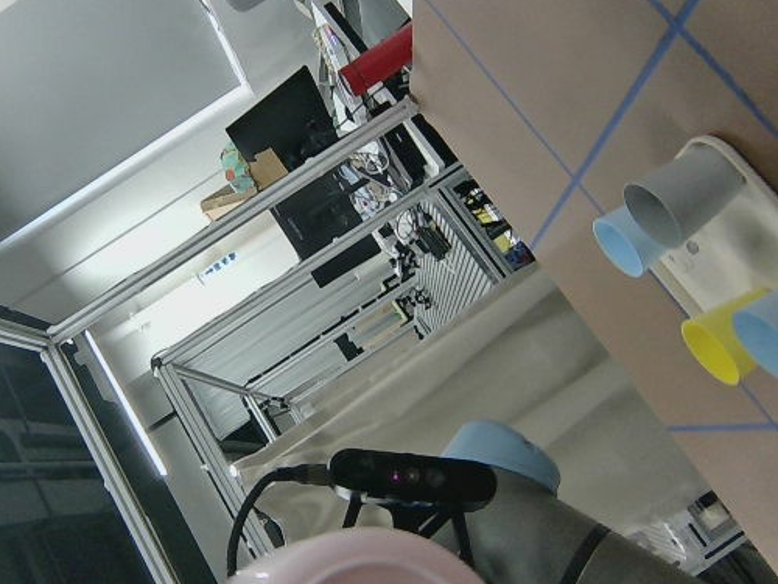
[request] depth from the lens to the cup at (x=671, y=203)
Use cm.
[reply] 65.5cm
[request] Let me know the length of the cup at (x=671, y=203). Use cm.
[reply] 9.7cm
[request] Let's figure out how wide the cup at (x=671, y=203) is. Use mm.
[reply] 64mm
